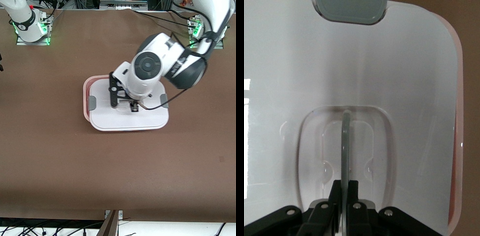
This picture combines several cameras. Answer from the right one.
lens-to-surface at (337, 119) distance (m):
0.201
the surface at (431, 221) depth value (m):
0.216
sensor-to-surface at (333, 105) distance (m):
0.200
the surface at (338, 51) camera range (m):
0.194
Euclidean the surface at (290, 158)–the surface at (320, 146) (m):
0.033
sensor-to-surface at (290, 158) distance (m):
0.196
